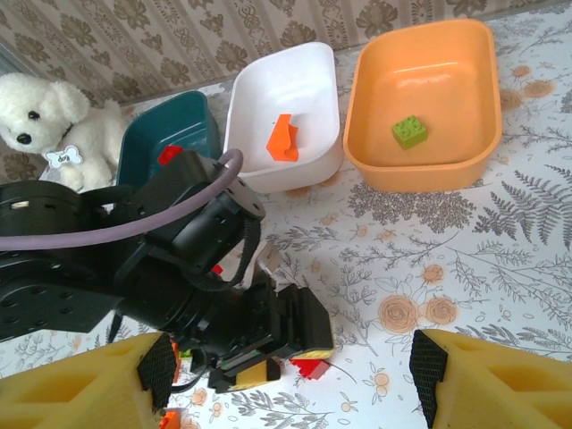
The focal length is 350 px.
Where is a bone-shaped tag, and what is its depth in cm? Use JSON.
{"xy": [70, 155], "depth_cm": 59.4}
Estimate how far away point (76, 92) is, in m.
0.568
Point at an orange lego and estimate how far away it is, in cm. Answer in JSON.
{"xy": [281, 147], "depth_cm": 49.2}
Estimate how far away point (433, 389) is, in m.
0.081
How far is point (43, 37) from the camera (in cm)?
71.4
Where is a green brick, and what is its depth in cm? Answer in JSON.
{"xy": [409, 131], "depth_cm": 43.6}
